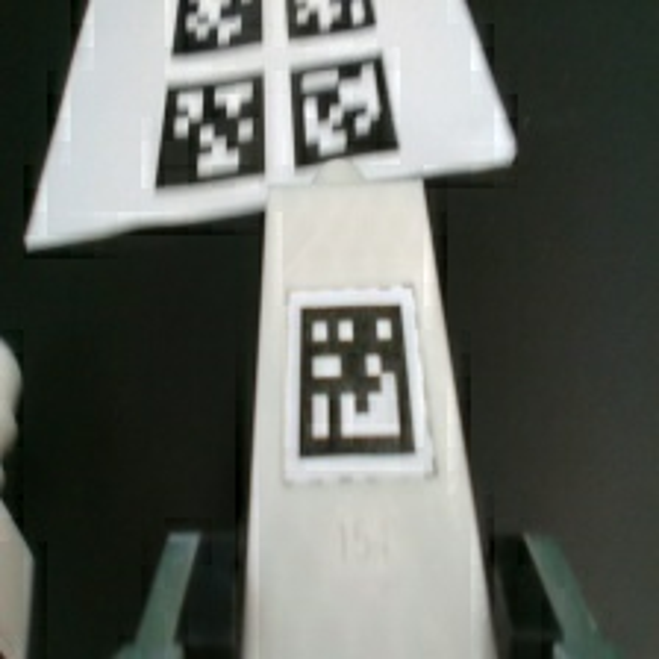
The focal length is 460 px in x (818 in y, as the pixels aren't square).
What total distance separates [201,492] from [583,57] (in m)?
0.218

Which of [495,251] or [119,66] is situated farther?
[119,66]

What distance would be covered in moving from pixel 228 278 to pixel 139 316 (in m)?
0.034

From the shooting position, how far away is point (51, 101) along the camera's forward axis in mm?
235

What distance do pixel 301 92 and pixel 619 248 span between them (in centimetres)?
14.5

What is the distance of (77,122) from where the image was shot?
0.745ft

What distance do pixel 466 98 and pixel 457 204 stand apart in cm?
4.6

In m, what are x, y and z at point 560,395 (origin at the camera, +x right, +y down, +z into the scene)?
(0.076, 0.014, 0.157)

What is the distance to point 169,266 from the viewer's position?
187mm

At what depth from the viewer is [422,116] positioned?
22.0 centimetres

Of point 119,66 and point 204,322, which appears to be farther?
point 119,66

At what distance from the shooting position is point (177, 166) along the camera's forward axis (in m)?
0.211

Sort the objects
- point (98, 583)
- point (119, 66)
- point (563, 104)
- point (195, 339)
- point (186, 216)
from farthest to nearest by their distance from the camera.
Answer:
point (119, 66)
point (563, 104)
point (186, 216)
point (195, 339)
point (98, 583)

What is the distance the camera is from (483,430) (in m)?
0.153

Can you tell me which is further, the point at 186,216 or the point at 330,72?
the point at 330,72

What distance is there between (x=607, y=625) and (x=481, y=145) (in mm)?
124

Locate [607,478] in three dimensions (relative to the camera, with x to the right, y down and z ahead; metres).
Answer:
(0.085, 0.027, 0.145)

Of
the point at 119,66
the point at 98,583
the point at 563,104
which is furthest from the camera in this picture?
the point at 119,66

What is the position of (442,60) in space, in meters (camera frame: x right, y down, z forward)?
(0.055, -0.076, 0.238)

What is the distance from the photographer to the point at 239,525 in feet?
0.465

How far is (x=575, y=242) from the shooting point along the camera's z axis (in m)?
0.185

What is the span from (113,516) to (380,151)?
13.6 centimetres

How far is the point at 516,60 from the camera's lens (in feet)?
0.777
